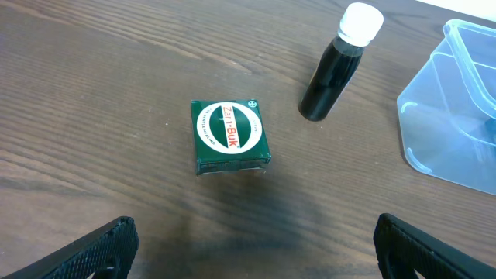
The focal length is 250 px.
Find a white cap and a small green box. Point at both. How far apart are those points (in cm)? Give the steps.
White cap: at (362, 19), depth ~ 19.3 cm
Small green box: at (231, 146), depth ~ 20.6 cm
Offset across the image ~ 14.2 cm
Depth offset = 20.6 - 19.3 = 1.3 cm
Total distance = sqrt(offset across the image**2 + depth offset**2) = sqrt(14.2**2 + 1.3**2) = 14.3 cm
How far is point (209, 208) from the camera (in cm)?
20.1
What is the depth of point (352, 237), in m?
0.207
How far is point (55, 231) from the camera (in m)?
0.174
